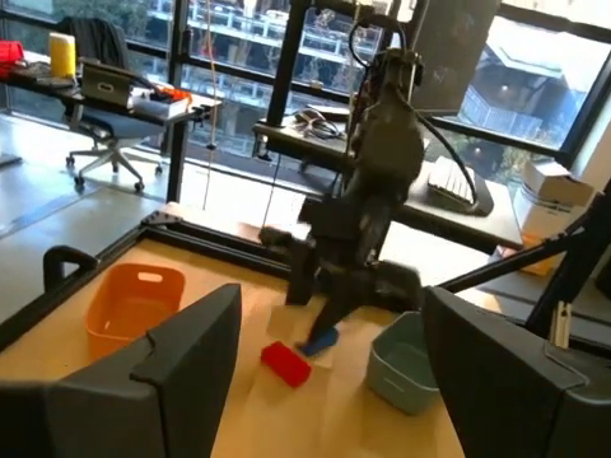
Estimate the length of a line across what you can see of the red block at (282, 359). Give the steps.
Real size ≈ 6.6 cm
Endpoints: (267, 346), (304, 379)
Size in pixels = √((304 − 267)² + (379 − 346)²) = 50 px
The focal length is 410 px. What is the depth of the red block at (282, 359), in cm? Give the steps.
Depth = focal length × real size / size in pixels = 410 × 6.6 / 50 = 54.1 cm
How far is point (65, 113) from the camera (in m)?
2.845
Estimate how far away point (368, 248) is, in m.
0.424
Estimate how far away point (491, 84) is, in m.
3.207
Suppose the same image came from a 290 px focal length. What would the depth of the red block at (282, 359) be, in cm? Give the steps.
Depth = focal length × real size / size in pixels = 290 × 6.6 / 50 = 38.3 cm
